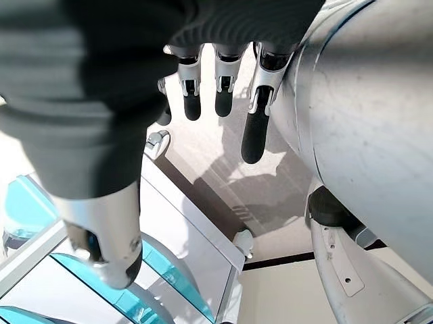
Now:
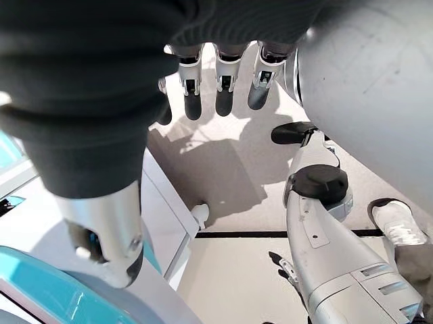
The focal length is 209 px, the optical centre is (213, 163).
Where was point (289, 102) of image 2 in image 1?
hidden
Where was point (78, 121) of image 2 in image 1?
on the gripper
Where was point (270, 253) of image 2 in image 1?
hidden
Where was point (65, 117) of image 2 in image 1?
on the gripper
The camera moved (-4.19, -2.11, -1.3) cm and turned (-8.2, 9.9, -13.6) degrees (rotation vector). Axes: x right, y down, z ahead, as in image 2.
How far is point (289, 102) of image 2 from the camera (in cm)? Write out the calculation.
Same point in image 1: hidden, so can't triangulate
Estimated depth ≈ 66.6 cm
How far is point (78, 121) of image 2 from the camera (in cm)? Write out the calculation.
Same point in image 1: it moves with the camera, so can't triangulate
Estimated depth ≈ 4.4 cm
